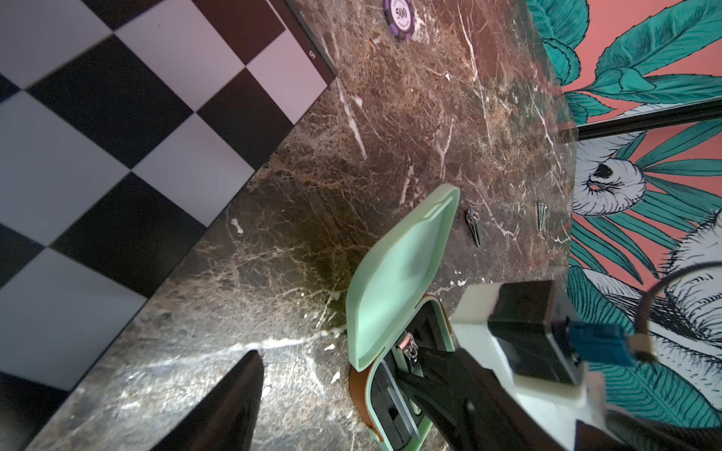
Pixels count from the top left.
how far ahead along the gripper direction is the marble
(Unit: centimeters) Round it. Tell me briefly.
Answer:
About 23 cm.
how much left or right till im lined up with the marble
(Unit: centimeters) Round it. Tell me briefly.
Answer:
Estimate: 10 cm to the right.
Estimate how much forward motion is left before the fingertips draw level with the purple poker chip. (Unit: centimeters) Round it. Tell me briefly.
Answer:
Roughly 21 cm.
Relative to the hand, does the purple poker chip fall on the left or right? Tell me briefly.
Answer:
Right!
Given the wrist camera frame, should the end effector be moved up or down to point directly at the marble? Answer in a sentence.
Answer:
Camera frame says up.
